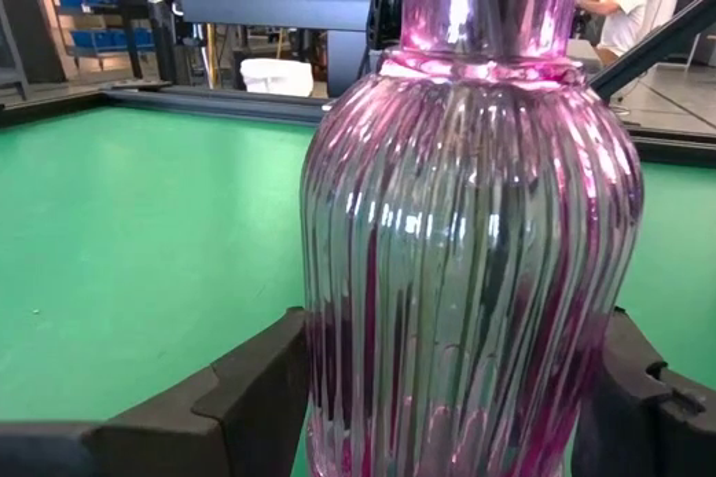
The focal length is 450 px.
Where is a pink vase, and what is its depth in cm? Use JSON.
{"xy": [465, 261], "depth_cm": 6.8}
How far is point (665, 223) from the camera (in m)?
0.282
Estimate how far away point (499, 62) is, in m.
0.071
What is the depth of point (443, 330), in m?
0.073
